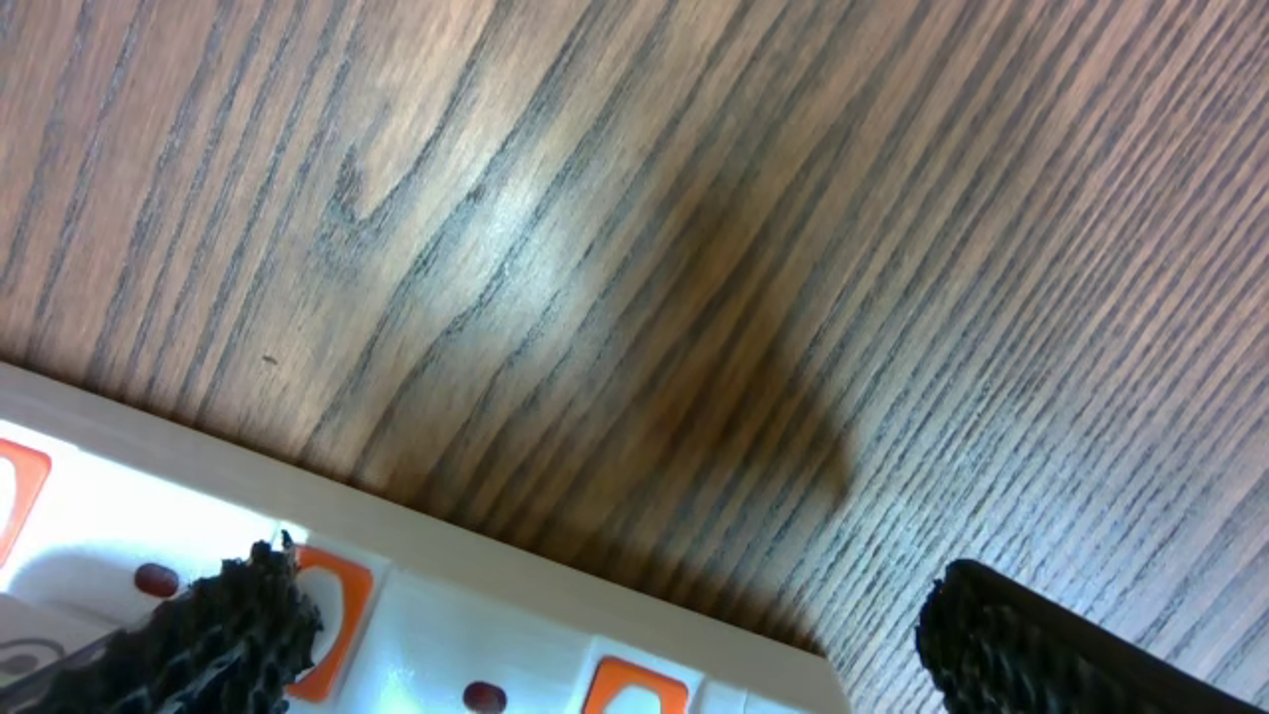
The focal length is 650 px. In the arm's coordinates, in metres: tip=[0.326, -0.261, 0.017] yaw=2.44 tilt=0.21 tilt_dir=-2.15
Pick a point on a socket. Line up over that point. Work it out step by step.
Socket: pixel (496, 635)
Spot straight below the gripper: (632, 513)
Error right in the image ≈ -0.022 m
Error up in the image ≈ -0.012 m
Image right, in the arm's axes = (cos(yaw), sin(yaw)) = (cos(2.44), sin(2.44)) = (-0.764, 0.645)
Image up, in the arm's axes = (-sin(yaw), cos(yaw)) = (-0.645, -0.764)
Move = error right × image right + error up × image up = -0.022 × (-0.764, 0.645) + (-0.012) × (-0.645, -0.764) = (0.025, -0.005) m
Target = tip + move = (0.326, -0.261) + (0.025, -0.005) = (0.351, -0.266) m
Length of the move = √(0.025² + (-0.005)²) = 0.025 m
Lined up to begin with (within 0.02 m)? 0.025 ≥ 0.02, so no
